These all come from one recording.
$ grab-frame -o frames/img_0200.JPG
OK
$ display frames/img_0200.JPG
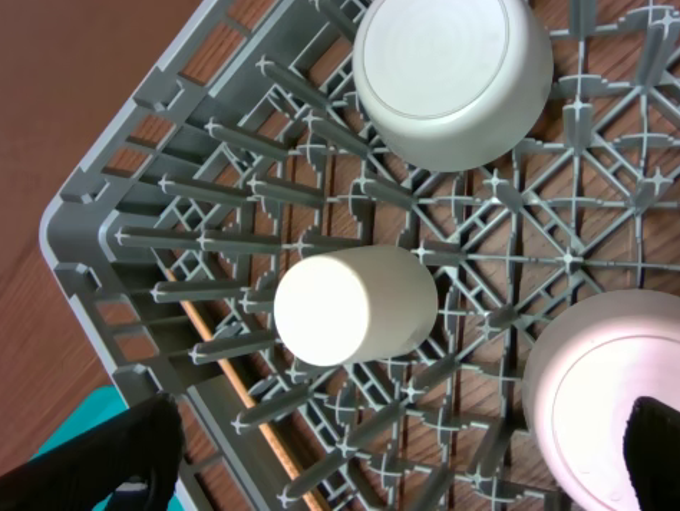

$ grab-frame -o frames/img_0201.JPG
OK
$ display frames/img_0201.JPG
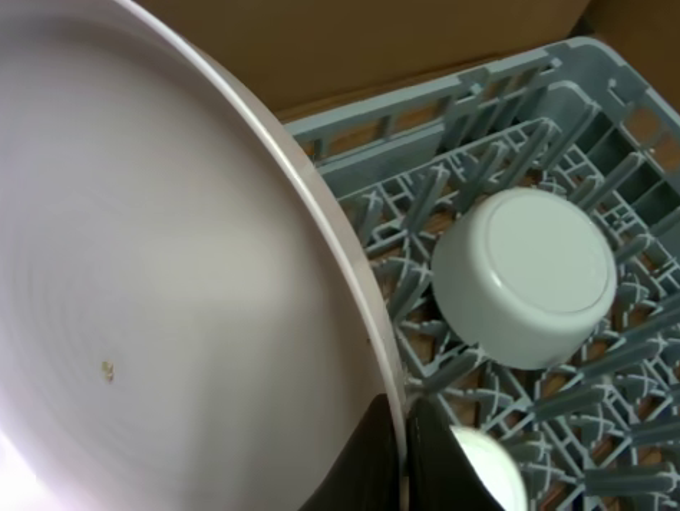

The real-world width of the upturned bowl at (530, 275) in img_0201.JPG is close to ten centimetres.
